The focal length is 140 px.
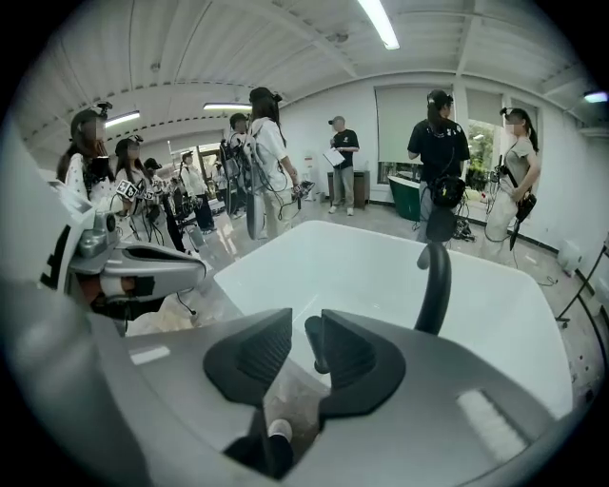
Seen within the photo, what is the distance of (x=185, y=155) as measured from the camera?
1838 millimetres

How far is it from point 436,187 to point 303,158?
10.726 feet

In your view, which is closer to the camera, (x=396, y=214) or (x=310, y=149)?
(x=396, y=214)

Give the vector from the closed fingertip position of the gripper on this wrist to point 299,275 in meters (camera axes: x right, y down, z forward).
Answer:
(-0.036, 0.161, 0.759)

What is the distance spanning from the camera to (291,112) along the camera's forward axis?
294.9 cm

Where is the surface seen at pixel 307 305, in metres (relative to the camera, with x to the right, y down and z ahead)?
(0.010, 0.420, 0.876)

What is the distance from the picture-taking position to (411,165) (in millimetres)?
2200

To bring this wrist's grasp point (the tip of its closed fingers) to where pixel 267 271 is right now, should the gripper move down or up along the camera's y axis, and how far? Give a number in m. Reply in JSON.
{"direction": "down", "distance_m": 0.103}

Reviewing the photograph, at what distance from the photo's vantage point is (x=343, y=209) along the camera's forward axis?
2723mm

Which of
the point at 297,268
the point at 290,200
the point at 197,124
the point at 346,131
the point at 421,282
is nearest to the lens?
the point at 421,282

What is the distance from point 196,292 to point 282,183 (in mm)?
1349

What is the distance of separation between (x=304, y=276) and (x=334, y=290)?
224 mm

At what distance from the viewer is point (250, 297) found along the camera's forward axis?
582 millimetres

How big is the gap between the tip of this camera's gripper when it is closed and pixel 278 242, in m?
0.688

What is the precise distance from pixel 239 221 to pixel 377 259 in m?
2.839

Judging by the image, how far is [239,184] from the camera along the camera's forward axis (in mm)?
1436

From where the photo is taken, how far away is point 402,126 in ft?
6.313

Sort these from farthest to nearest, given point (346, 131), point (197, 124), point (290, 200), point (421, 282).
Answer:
point (197, 124) > point (346, 131) > point (290, 200) > point (421, 282)

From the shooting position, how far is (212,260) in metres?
1.689

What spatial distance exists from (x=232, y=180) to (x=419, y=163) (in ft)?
10.219

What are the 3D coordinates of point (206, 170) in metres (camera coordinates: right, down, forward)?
(-2.828, -1.996, 3.371)

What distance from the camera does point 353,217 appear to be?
2.363 meters

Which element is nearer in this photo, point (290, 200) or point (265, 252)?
point (265, 252)

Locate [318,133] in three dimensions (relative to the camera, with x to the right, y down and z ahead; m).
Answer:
(0.278, -2.489, 2.873)

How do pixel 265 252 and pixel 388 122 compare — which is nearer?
pixel 265 252

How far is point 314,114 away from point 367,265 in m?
3.635

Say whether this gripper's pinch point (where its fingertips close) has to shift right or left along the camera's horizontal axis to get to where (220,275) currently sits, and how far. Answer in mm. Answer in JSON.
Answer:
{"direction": "left", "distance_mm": 369}
